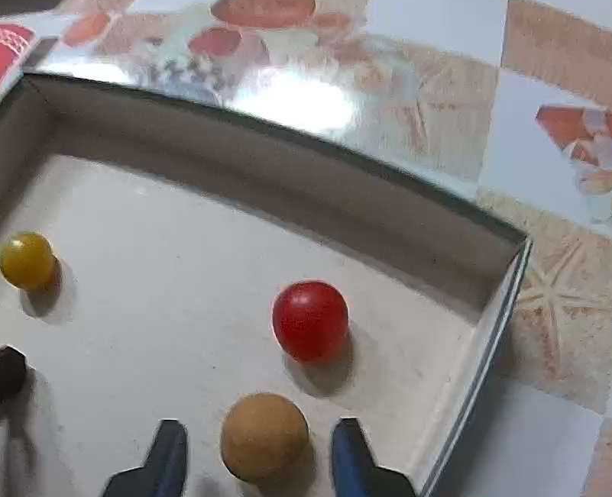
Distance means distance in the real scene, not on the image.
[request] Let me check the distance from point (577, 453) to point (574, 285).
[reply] The vector from point (577, 453) to point (574, 285) has a length of 0.056 m.
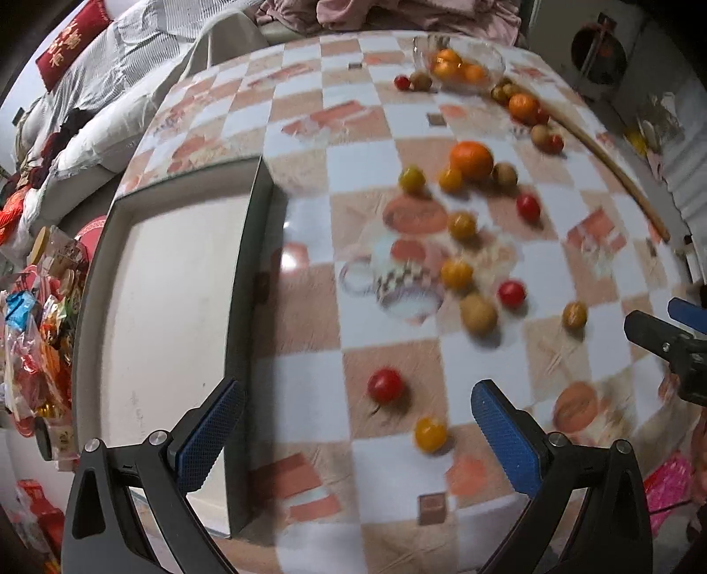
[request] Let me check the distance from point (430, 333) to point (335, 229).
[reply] The vector from point (430, 333) to point (335, 229) has a length of 0.105 m.
